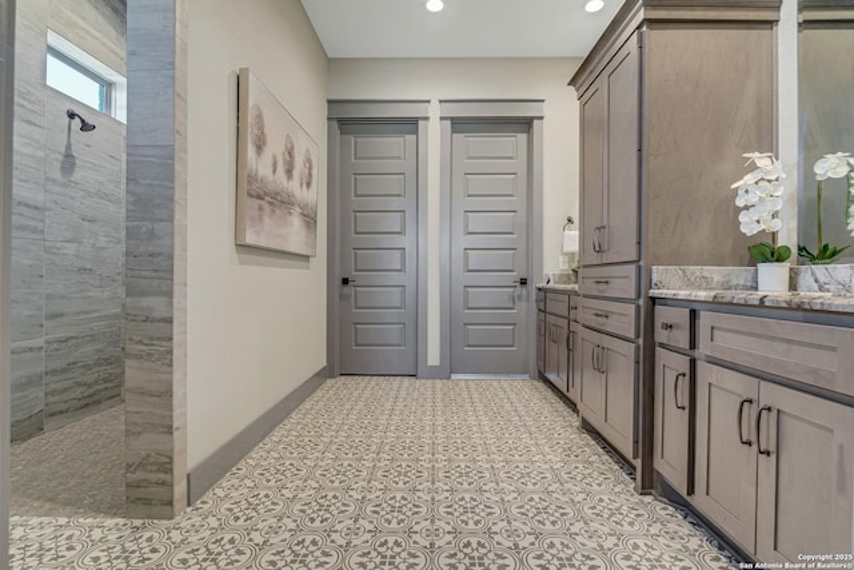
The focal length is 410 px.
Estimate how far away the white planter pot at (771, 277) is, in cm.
162.9
